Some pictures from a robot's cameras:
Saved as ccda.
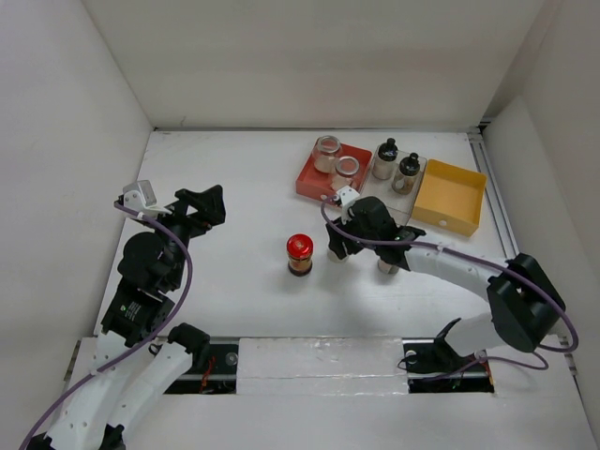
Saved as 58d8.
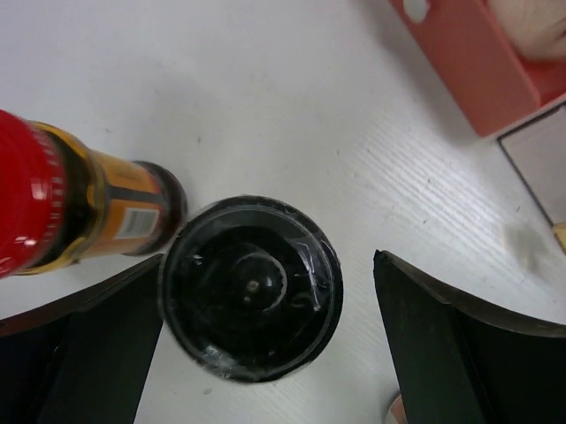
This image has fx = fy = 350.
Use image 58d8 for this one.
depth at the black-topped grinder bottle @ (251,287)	12 cm.
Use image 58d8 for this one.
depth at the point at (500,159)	23 cm.
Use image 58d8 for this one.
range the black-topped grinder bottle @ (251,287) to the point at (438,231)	16 cm.
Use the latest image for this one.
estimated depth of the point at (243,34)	25 cm.
